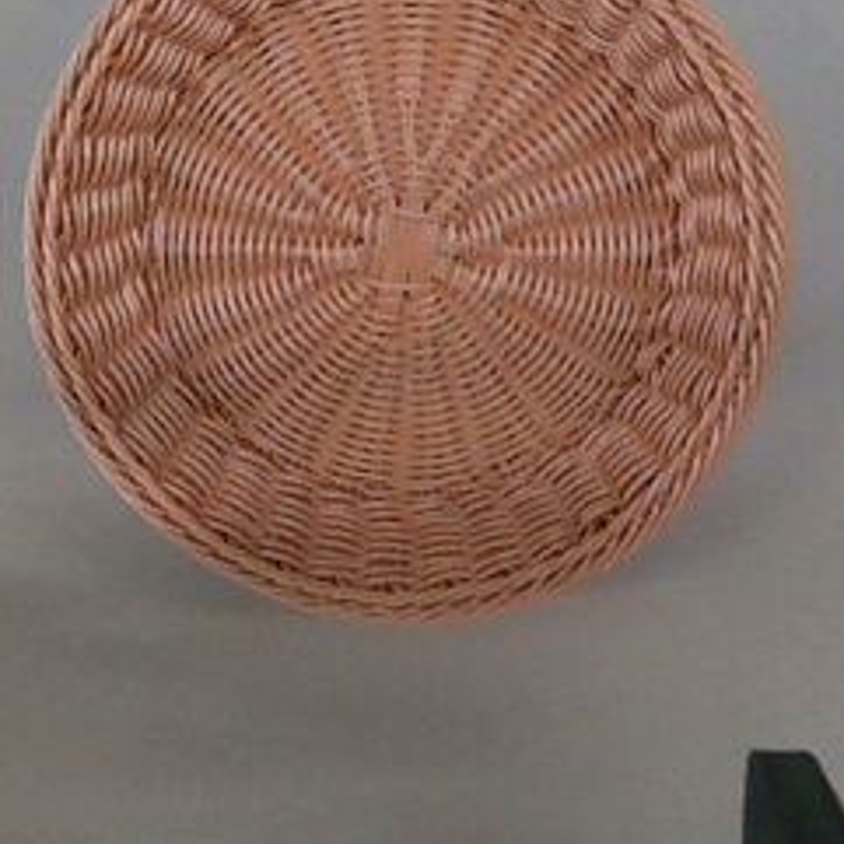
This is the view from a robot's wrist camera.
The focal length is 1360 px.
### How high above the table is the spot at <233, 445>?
about 17 mm

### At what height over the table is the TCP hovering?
about 421 mm

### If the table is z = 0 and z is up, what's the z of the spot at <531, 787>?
about 0 mm

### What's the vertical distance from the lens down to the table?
about 571 mm

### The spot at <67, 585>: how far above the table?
about 0 mm

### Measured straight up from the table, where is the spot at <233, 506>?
about 36 mm

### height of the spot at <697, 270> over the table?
about 29 mm

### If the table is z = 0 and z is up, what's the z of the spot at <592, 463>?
about 29 mm

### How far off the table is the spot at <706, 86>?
about 50 mm

